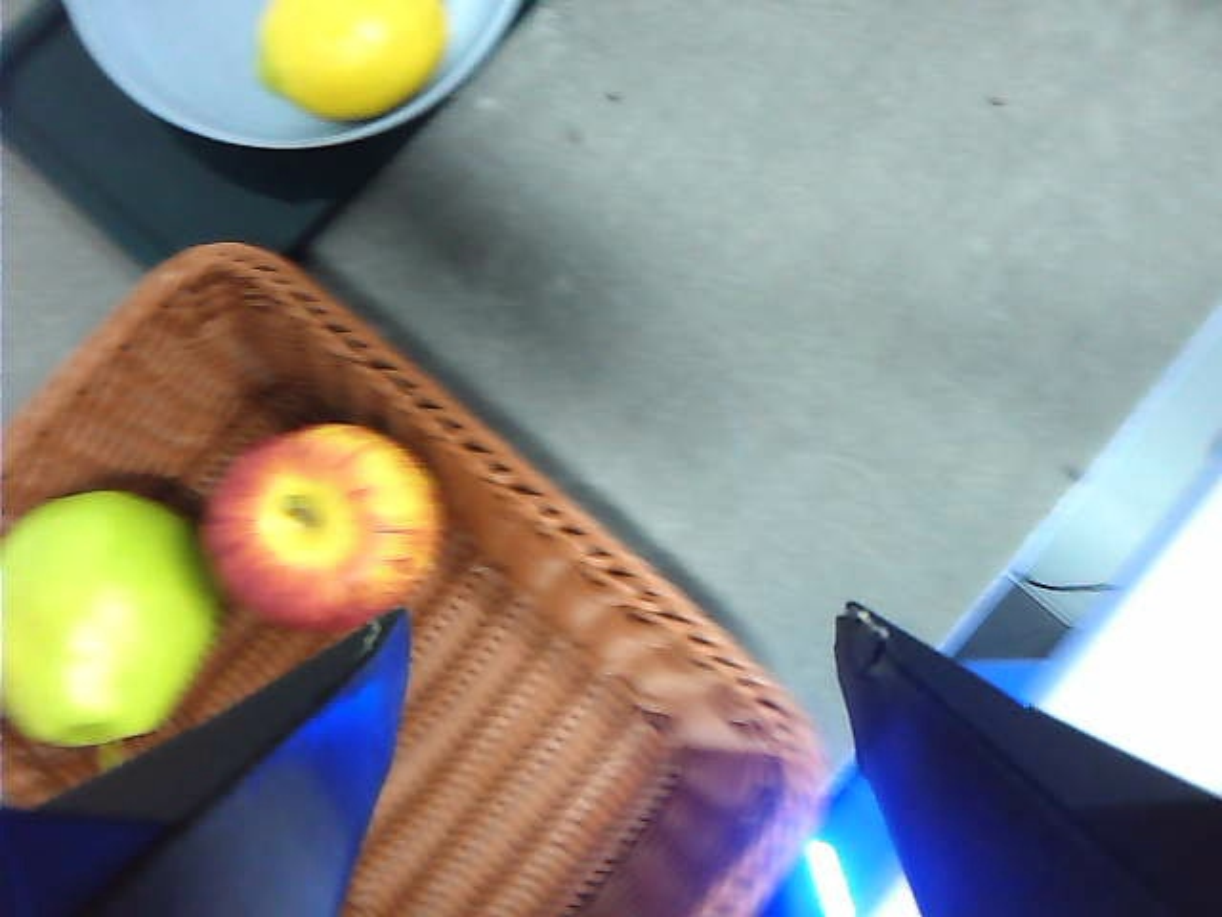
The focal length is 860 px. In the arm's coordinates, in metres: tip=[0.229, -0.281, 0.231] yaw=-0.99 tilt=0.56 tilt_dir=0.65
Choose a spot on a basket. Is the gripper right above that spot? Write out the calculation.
Basket: at (575, 633)
Where the gripper would land: (647, 634)
Gap right in the picture ≈ -0.028 m
Gap up in the picture ≈ 0.001 m
Picture right, in the arm's axes = (cos(yaw), sin(yaw)) = (cos(-0.99), sin(-0.99)) = (0.549, -0.836)
Picture up, in the arm's axes = (-sin(yaw), cos(yaw)) = (0.836, 0.549)
Move = gap right · picture right + gap up · picture up = -0.028 · (0.549, -0.836) + 0.001 · (0.836, 0.549) = (-0.015, 0.024) m
Goal = tip + move = (0.229, -0.281) + (-0.015, 0.024) = (0.214, -0.257) m
Distance to move = √((-0.015)² + 0.024²) = 0.028 m
Lined up (within 0.02 m)? 0.028 ≥ 0.02, so no
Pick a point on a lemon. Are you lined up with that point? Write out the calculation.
Lemon: at (354, 46)
Where the gripper would land: (647, 634)
Gap right in the picture ≈ -0.110 m
Gap up in the picture ≈ 0.222 m
Picture right, in the arm's axes = (cos(yaw), sin(yaw)) = (cos(-0.99), sin(-0.99)) = (0.549, -0.836)
Picture up, in the arm's axes = (-sin(yaw), cos(yaw)) = (0.836, 0.549)
Move = gap right · picture right + gap up · picture up = -0.110 · (0.549, -0.836) + 0.222 · (0.836, 0.549) = (0.125, 0.214) m
Goal = tip + move = (0.229, -0.281) + (0.125, 0.214) = (0.354, -0.067) m
Distance to move = √(0.125² + 0.214²) = 0.248 m
Lined up (within 0.02 m)? 0.248 ≥ 0.02, so no
